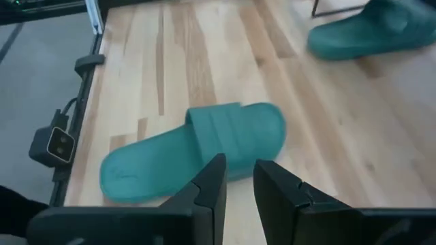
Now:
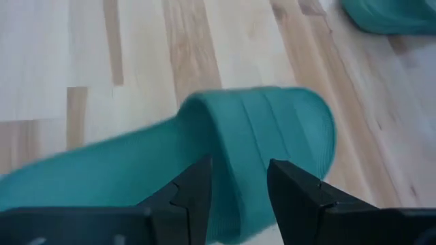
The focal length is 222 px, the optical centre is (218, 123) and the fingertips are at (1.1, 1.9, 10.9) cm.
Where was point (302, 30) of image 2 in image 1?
[277, 68]
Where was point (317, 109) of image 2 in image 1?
[271, 115]
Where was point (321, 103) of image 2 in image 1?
[275, 110]
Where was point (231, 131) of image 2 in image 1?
[202, 129]
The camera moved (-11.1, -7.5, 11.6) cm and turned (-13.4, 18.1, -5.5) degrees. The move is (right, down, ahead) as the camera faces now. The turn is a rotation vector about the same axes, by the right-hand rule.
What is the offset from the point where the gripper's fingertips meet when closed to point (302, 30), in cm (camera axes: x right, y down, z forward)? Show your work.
Match in image 1: (277, 68)
Lens distortion: small
With the camera's turn undone = (277, 68) rotated by (13.4, -18.1, 5.5) degrees = (215, 14)
Parallax in x = 215 - 302 = -87 px
Pixels from centre = 215 - 218 = -3 px
Depth = (focal length * move right - pixels from centre * move ahead) / parallax = (222 * (-11.1) - (-3) * 11.6) / (-87) = (-2464.2 - (-34.8)) / (-87) = -2429.4 / (-87) = 27.9 cm
Right of the camera ~ 10.7 cm
Down from the camera ~ -11.9 cm
From the fingertips = (right, down, depth) - fingertips = (10.7, -11.9, 27.9) - (1.1, 1.9, 10.9) = (9.6, -13.8, 17.0) cm
Is that point where the fingertips would close? no
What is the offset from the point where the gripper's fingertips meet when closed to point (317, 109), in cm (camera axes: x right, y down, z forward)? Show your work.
Match in image 1: (271, 115)
Lens distortion: small
With the camera's turn undone = (271, 115) rotated by (13.4, -18.1, 5.5) degrees = (203, 64)
Parallax in x = 203 - 317 = -114 px
Pixels from centre = 203 - 218 = -15 px
Depth = (focal length * move right - pixels from centre * move ahead) / parallax = (222 * (-11.1) - (-15) * 11.6) / (-114) = (-2464.2 - (-174)) / (-114) = -2290.2 / (-114) = 20.1 cm
Right of the camera = (x - centre x) * depth / focal length = (317 - 218) * 20.1 / 222 = 9.0 cm
Down from the camera = (y - centre y) * depth / focal length = (109 - 123) * 20.1 / 222 = -1.3 cm
From the fingertips = (right, down, depth) - fingertips = (9.0, -1.3, 20.1) - (1.1, 1.9, 10.9) = (7.9, -3.2, 9.2) cm
Is that point where the fingertips would close? no
